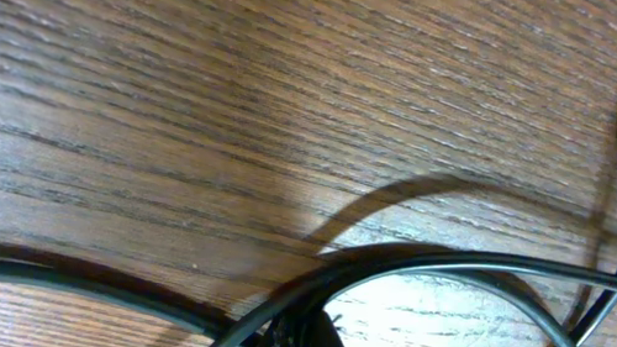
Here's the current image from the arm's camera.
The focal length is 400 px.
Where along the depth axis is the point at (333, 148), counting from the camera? 7.9 cm
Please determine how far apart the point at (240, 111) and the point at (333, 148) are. 1.9 cm
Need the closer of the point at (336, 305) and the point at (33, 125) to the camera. The point at (33, 125)
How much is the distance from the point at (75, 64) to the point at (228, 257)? 4.6 cm
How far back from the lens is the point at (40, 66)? 6.7 cm
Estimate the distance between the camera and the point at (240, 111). 7.4 cm
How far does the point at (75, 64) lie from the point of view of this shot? 6.8 cm
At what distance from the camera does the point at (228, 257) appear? 8.6 cm
